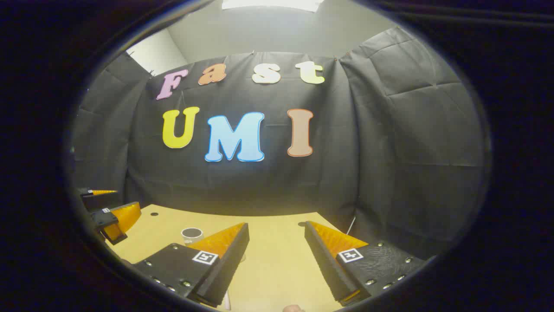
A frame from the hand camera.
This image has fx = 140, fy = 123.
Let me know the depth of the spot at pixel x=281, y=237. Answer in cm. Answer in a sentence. From where the picture was taken, the spot at pixel x=281, y=237 is about 50.6 centimetres away.
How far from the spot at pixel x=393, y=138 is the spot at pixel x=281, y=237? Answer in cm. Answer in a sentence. The distance of the spot at pixel x=281, y=237 from the spot at pixel x=393, y=138 is about 75.4 centimetres.
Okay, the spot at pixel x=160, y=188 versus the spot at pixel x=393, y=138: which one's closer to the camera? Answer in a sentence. From the camera's viewpoint, the closer of the spot at pixel x=160, y=188 and the spot at pixel x=393, y=138 is the spot at pixel x=393, y=138.
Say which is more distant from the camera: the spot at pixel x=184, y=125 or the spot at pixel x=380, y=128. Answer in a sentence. Of the pair the spot at pixel x=184, y=125 and the spot at pixel x=380, y=128, the one farther out is the spot at pixel x=184, y=125.
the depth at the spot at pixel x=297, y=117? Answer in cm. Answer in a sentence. The spot at pixel x=297, y=117 has a depth from the camera of 73.9 centimetres.
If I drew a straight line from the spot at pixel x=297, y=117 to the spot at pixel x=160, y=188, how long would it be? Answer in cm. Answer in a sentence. Measured point to point, the spot at pixel x=297, y=117 and the spot at pixel x=160, y=188 are 100.6 centimetres apart.
